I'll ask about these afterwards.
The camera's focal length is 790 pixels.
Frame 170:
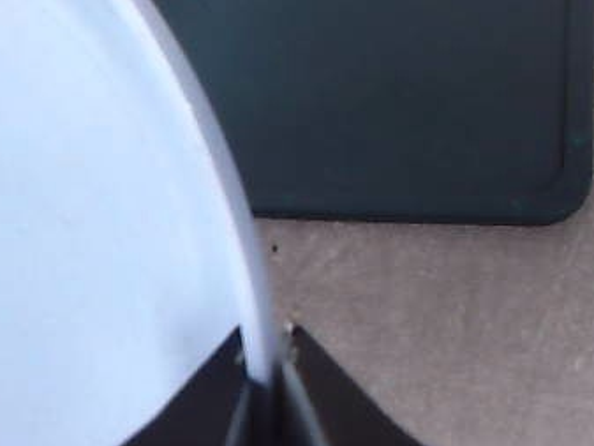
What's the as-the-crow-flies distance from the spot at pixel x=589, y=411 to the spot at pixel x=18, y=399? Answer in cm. roughly 24.0 cm
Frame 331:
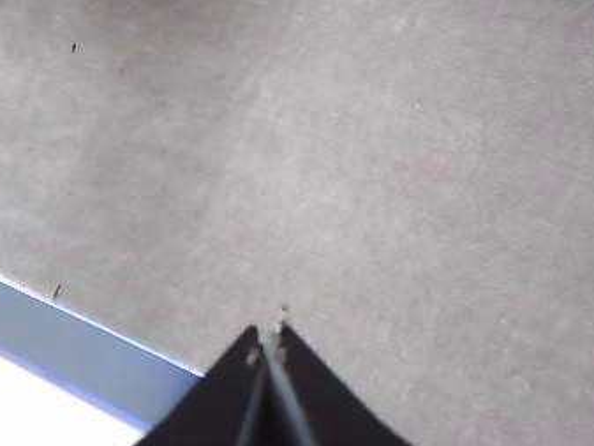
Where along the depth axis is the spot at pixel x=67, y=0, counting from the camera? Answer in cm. It's roughly 51.9 cm from the lens.
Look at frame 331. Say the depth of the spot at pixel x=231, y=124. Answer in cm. Approximately 45.5 cm.
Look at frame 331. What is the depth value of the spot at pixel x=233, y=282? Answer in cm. 43.3 cm.
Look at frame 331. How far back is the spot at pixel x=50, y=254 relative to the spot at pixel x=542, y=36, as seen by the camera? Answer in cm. The gap is 7.8 cm.
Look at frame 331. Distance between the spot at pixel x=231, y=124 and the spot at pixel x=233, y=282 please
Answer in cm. They're about 9.2 cm apart.
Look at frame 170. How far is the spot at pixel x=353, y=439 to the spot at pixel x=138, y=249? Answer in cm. They're about 7.1 cm apart.
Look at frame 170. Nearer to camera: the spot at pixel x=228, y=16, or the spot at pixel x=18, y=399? Should be the spot at pixel x=18, y=399.
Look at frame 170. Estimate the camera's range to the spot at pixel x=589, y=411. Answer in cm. I'd estimate 33.2 cm.
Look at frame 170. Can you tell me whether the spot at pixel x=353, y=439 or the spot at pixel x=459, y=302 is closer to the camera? The spot at pixel x=353, y=439 is closest.
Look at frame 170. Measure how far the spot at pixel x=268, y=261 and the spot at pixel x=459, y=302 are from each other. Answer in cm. Somewhere around 9.5 cm.
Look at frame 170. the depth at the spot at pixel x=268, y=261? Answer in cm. It's 39.6 cm away.
